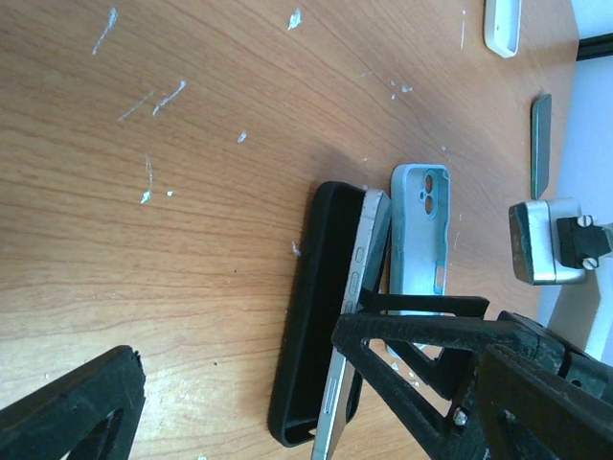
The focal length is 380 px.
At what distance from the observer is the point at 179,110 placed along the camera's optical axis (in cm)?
15.2

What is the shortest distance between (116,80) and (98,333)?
3.65 inches

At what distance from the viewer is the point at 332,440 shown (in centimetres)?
19.2

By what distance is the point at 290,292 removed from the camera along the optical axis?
210mm

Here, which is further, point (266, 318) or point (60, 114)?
point (266, 318)

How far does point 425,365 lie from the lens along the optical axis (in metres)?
0.23

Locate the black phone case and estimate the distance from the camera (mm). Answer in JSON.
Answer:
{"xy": [302, 326], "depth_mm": 204}

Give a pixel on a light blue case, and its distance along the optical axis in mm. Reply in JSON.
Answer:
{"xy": [421, 240], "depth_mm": 309}

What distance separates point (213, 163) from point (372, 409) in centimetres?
22.7

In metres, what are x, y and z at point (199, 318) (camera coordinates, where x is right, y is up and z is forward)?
(-0.047, -0.040, 0.170)

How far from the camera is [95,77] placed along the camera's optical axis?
129 millimetres

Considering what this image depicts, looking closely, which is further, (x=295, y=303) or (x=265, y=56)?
(x=295, y=303)

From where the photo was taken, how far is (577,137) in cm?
71.4

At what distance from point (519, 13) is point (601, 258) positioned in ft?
1.19

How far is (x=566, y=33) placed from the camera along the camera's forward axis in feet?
2.04

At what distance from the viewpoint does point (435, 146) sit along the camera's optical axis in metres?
0.32

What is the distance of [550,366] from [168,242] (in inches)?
6.12

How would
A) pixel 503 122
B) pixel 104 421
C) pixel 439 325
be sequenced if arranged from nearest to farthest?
1. pixel 104 421
2. pixel 439 325
3. pixel 503 122

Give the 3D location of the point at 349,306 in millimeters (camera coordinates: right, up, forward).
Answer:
(22, -36, 182)
